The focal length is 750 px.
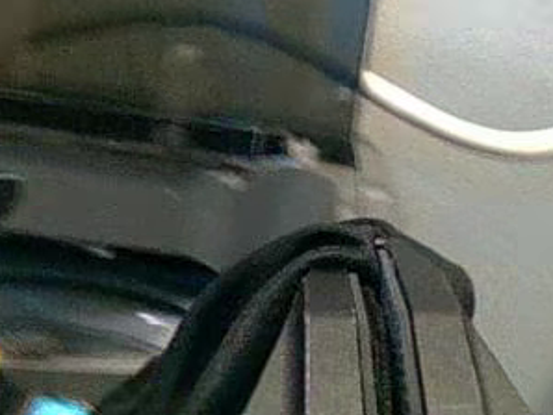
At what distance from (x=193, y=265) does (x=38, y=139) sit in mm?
141

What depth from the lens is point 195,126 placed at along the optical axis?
1.743 feet

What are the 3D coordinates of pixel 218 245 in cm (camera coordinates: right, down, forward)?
(-4.1, 2.6, 52.2)

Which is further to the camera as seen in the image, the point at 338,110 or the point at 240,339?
the point at 338,110

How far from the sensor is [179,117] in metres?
0.54

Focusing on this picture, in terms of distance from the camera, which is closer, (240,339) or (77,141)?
(240,339)

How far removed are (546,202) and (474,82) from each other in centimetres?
13.0

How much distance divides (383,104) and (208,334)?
440 mm

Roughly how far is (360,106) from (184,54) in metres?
0.13

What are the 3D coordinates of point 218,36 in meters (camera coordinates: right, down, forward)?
(-0.042, -0.124, 0.537)

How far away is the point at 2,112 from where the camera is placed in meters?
0.53

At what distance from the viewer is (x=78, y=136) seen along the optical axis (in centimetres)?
52.9

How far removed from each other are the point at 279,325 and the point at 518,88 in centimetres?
62.2

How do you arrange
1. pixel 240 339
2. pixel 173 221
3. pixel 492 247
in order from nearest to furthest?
pixel 240 339 < pixel 173 221 < pixel 492 247

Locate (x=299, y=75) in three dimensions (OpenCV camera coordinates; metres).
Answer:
(0.016, -0.095, 0.531)

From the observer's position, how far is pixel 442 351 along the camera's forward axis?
0.272 feet

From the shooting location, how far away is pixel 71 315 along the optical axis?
554 millimetres

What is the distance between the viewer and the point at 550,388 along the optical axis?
0.73 meters

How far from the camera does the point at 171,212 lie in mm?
524

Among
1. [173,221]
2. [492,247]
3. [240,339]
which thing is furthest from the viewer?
[492,247]

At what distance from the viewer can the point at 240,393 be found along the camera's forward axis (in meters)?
0.09

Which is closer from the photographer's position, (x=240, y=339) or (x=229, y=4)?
(x=240, y=339)

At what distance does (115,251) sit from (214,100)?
5.10 inches
